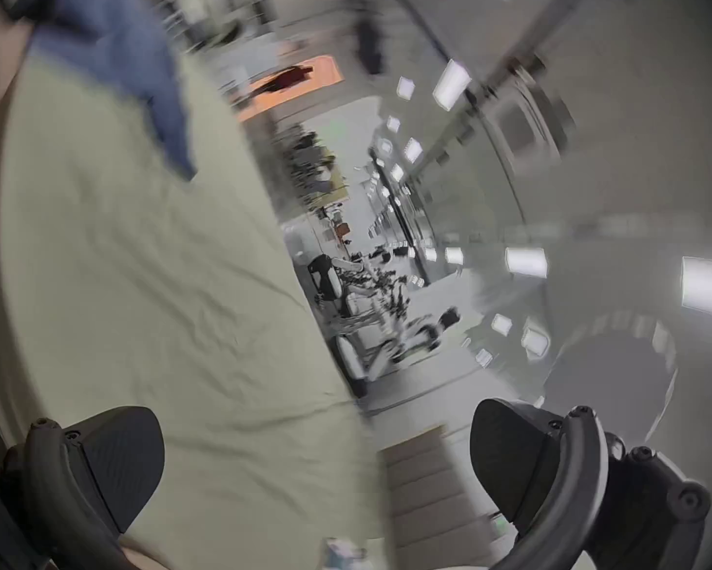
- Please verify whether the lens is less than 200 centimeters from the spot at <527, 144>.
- no
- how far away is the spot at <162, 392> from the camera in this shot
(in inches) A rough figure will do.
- 10 inches
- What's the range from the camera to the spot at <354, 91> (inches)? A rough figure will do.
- 257 inches
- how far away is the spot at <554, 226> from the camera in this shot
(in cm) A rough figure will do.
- 417 centimeters
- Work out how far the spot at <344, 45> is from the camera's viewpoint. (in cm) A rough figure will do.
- 622 centimeters
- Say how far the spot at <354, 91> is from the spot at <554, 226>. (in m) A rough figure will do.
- 6.07 meters
